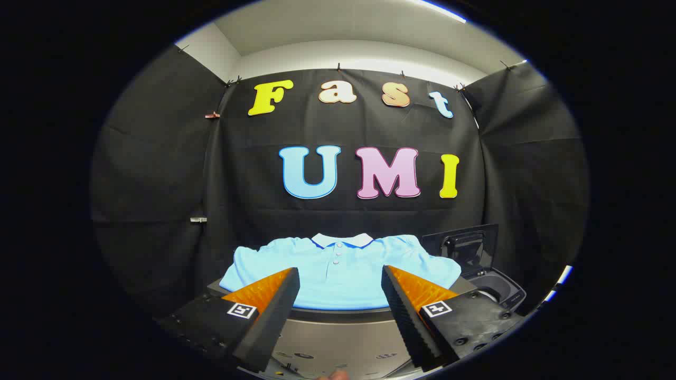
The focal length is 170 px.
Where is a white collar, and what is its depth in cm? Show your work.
Pixel: (362, 239)
Edge pixels: (313, 241), (372, 240)
Size in the image = sqrt((372 - 313)^2 + (241 - 240)^2) = 59 px
Physical size: about 14.9 cm
Depth = focal length * physical size / size in the image = 170 * 14.9 / 59 = 42.9 cm
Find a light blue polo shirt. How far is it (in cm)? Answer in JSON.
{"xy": [339, 263], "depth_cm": 29.1}
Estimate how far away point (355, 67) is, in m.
0.92
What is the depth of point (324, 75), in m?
0.90
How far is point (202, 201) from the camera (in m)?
0.83
